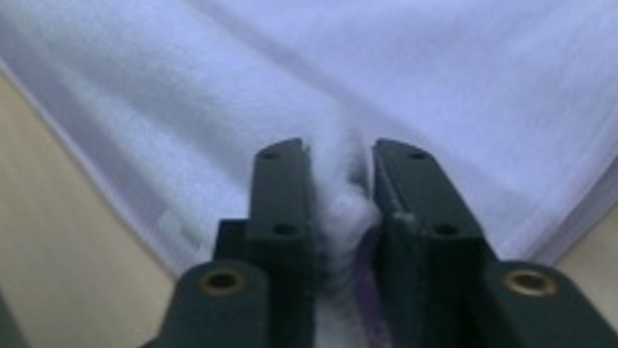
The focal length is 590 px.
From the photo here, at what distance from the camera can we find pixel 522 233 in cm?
15.1

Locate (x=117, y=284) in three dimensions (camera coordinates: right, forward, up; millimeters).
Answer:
(-62, 187, -35)

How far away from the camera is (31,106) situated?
243mm

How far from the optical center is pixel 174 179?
15.9 centimetres

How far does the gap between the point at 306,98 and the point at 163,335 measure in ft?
0.259

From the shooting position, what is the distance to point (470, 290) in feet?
0.251

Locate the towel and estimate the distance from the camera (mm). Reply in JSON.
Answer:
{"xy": [311, 20], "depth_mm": 222}

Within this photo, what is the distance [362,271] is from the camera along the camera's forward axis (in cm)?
9.4

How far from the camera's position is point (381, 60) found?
203 mm

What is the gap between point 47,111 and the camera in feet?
0.767

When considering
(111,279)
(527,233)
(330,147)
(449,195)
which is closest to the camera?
(449,195)

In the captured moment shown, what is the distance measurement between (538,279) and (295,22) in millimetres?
170

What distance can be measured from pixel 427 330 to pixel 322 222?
0.92 inches

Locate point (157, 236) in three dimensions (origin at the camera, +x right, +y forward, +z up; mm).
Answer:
(-49, 189, -20)

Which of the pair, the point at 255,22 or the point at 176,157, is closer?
the point at 176,157

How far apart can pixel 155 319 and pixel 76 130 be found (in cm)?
8.8

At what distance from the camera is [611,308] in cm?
15.5

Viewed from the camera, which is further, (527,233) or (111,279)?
(111,279)
